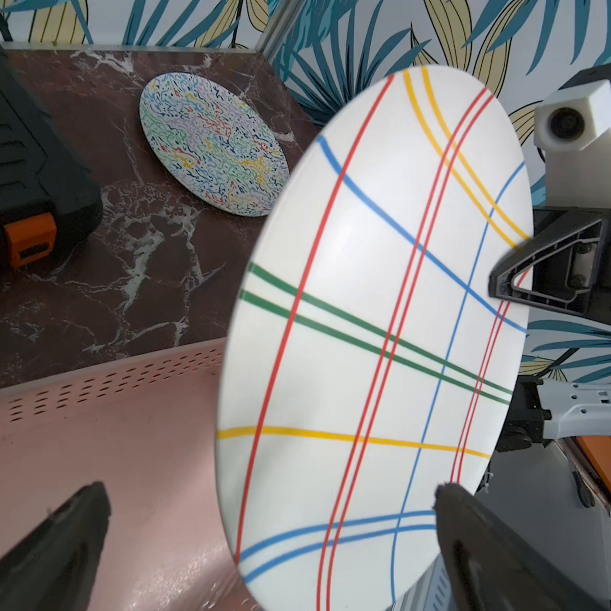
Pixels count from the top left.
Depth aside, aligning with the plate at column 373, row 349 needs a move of 46 millimetres right and 3 millimetres up.
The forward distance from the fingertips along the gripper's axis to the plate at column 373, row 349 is 65 millimetres.
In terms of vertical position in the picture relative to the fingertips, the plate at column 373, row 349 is further up.
